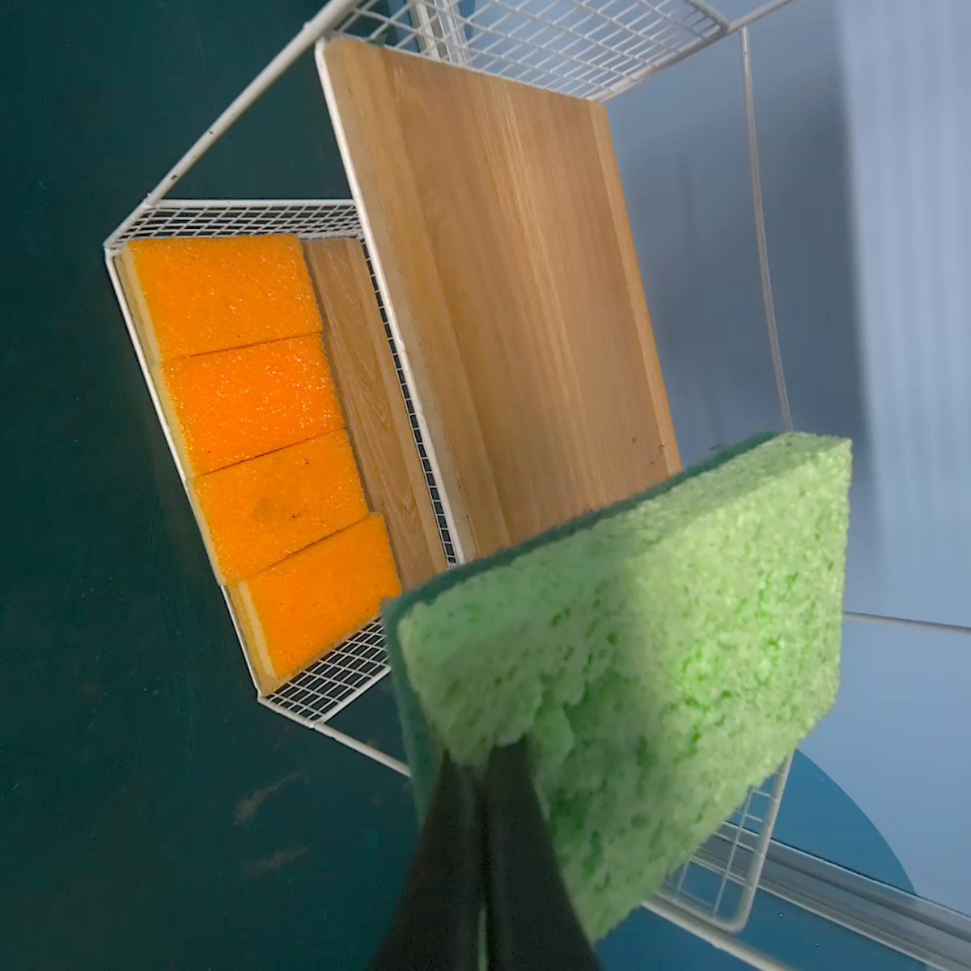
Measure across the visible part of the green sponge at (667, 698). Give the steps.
Actual size ≈ 6.9 cm
Endpoints: (587, 517), (723, 823)
Size in the image = √((723 − 587)² + (823 − 517)²) = 335 px
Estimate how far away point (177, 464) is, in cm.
36.1
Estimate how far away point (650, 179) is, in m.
0.448
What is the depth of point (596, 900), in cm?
9.4
